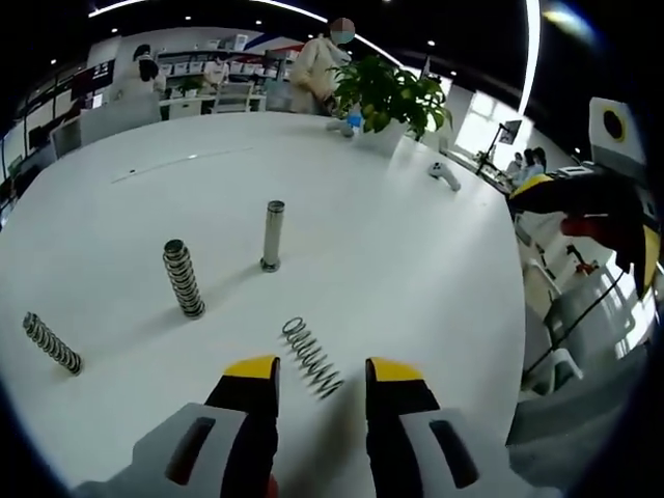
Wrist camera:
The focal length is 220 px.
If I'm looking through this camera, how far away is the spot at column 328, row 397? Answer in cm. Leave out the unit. 11.2
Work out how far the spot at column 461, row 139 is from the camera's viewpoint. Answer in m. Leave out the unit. 3.859
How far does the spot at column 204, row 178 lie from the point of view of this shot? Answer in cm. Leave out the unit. 26.6
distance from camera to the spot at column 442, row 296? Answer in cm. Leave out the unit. 20.3
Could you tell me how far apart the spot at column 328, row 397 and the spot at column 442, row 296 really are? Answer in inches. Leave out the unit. 6.2
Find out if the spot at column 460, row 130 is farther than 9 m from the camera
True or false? false
